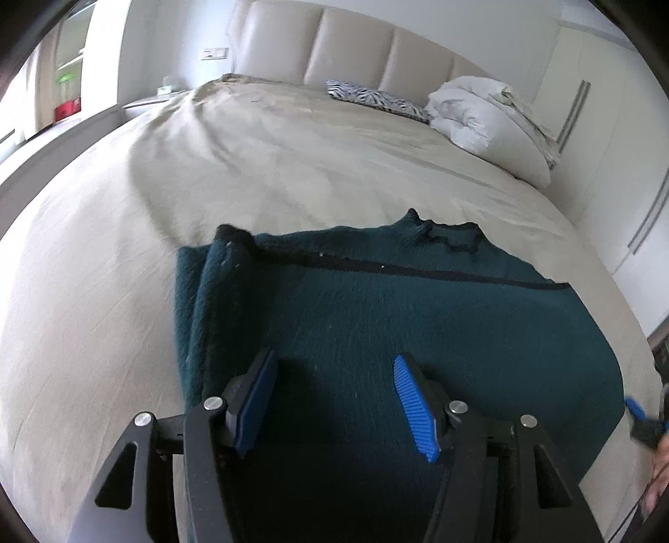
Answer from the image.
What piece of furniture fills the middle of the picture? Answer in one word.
Bed
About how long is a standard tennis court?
A standard tennis court is about 23.8 metres long.
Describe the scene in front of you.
You are in a bedroom, facing a large bed with a cream cover and a padded headboard. A dark green garment lies on the near part of the bed, in front of your two black gripper fingers with blue pads. There are pale cupboards on the right and a bright window area on the left.
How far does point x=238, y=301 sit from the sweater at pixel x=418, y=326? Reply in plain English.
10.2 cm
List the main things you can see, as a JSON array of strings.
["bed", "headboard", "dark green garment", "patterned pillow", "white bedding", "cupboards", "wall socket", "gripper fingers"]
